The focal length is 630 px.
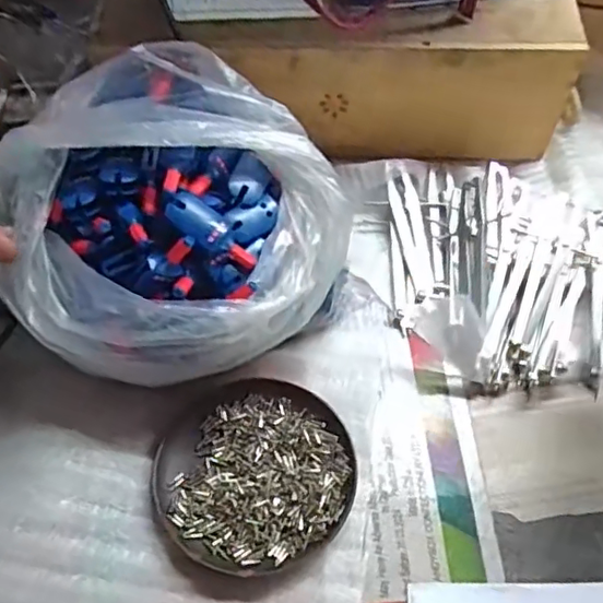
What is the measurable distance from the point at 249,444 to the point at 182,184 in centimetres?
16.0

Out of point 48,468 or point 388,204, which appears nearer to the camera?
point 48,468

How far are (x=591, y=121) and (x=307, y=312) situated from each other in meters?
0.320

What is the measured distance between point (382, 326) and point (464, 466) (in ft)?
0.365

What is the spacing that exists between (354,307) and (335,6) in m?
0.206

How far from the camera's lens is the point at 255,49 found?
0.459 meters

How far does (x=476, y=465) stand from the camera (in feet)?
1.261

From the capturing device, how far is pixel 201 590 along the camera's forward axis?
34.6 centimetres

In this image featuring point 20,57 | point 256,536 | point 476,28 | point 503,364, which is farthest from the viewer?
point 20,57

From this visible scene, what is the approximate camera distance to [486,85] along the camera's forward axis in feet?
1.566

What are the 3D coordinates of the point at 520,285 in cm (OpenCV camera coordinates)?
(14.8, -1.0, 42.5)

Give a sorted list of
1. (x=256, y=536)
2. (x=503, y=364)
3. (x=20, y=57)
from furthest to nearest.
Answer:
(x=20, y=57) → (x=503, y=364) → (x=256, y=536)

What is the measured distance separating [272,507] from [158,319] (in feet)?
0.413

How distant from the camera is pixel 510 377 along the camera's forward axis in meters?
0.406

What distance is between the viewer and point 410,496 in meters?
0.372

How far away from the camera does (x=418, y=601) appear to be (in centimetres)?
34.0

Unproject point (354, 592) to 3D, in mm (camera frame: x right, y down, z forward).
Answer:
(30, 165, 343)

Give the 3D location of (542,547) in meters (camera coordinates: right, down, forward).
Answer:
(0.142, 0.145, 0.357)

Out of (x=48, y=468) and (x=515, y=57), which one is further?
(x=515, y=57)

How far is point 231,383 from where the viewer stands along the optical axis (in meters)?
0.398

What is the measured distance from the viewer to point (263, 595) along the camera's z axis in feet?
1.122

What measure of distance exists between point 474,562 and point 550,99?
0.334 meters

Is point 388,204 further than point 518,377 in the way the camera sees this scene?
Yes
